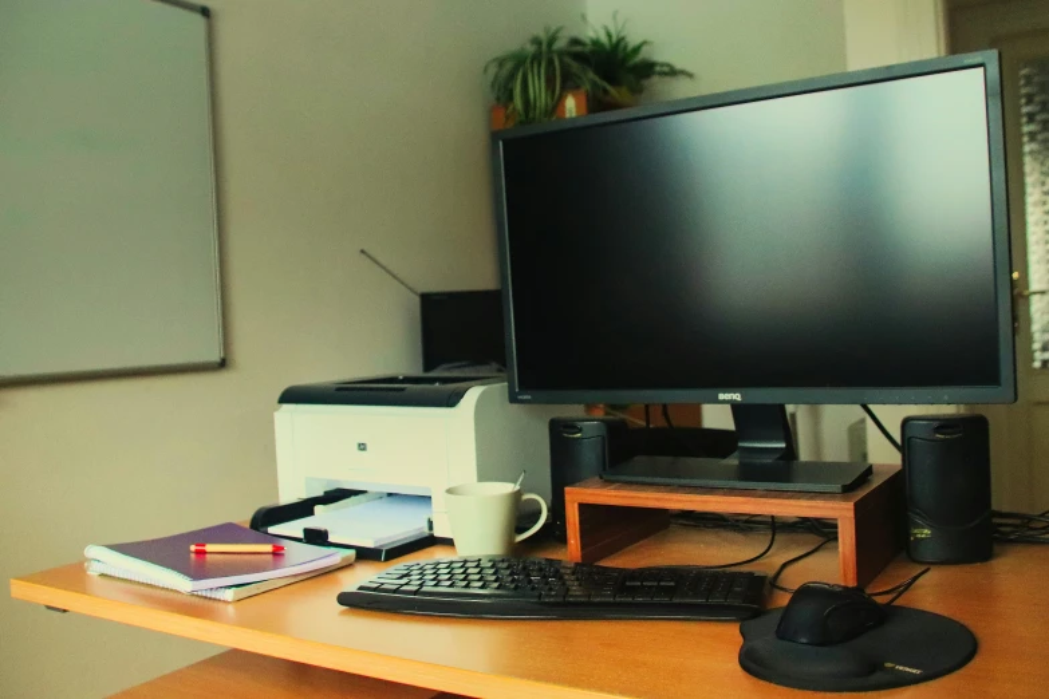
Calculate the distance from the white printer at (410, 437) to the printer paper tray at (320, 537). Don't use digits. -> Nineteen centimetres.
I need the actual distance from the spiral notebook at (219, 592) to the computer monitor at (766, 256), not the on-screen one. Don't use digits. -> Seventy-five centimetres.
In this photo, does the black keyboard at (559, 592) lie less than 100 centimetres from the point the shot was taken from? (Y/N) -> N.
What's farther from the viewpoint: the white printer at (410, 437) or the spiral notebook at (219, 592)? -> The white printer.
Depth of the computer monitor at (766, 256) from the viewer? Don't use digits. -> One hundred seventy-one centimetres.
